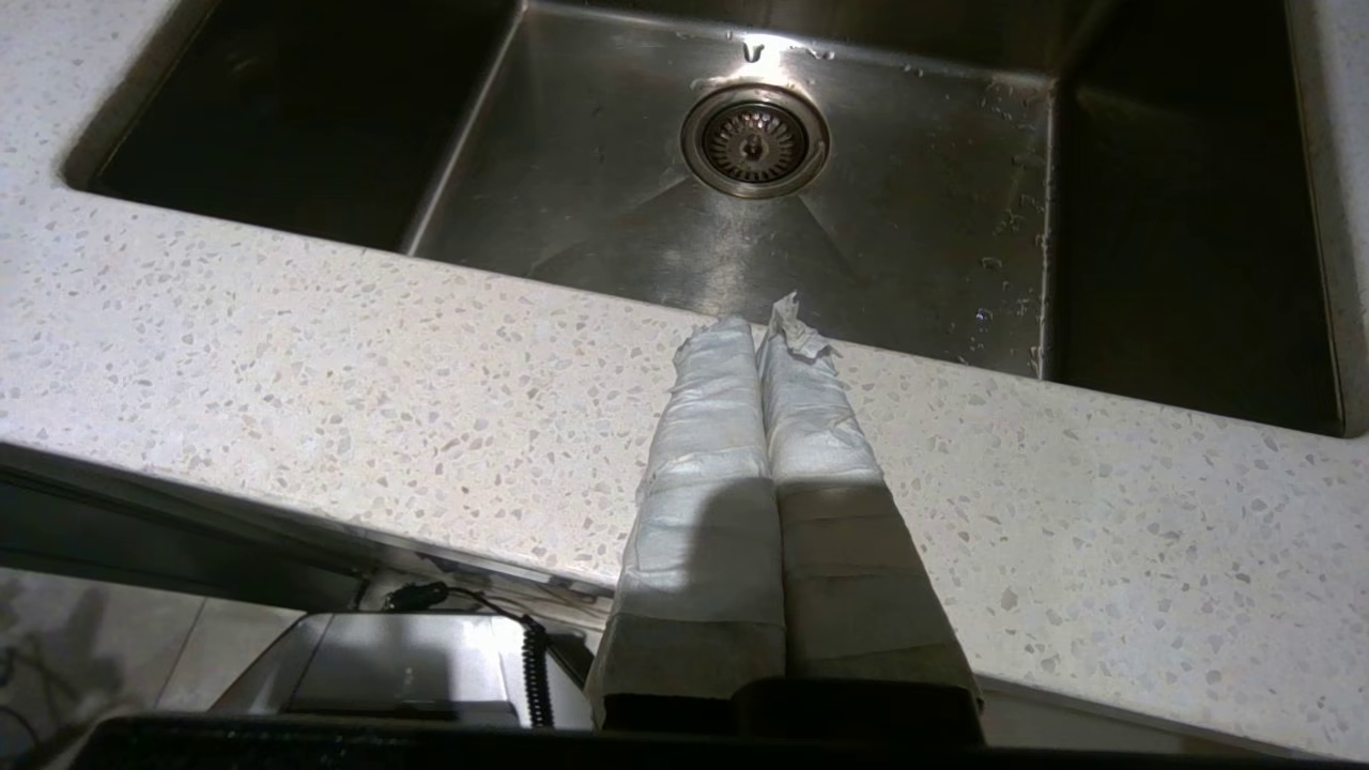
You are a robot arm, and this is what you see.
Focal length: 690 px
Ignore everything else; how wide is the drain at (753, 140)? (in mm)
Answer: 114 millimetres.
Can you tell how far the drain at (753, 140) is from the camera? (in mm)
Answer: 545 millimetres.
